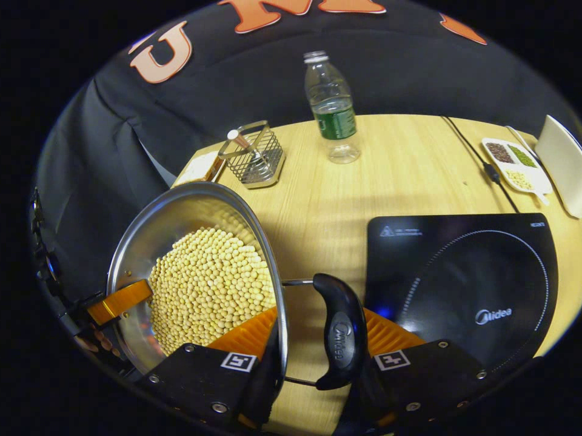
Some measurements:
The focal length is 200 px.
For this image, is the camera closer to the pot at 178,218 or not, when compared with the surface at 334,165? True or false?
true

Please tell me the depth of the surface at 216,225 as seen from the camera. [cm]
21 centimetres

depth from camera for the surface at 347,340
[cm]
8 centimetres

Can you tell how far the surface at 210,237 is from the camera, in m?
0.21 metres

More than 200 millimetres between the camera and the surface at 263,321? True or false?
false

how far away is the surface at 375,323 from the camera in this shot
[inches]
4 inches

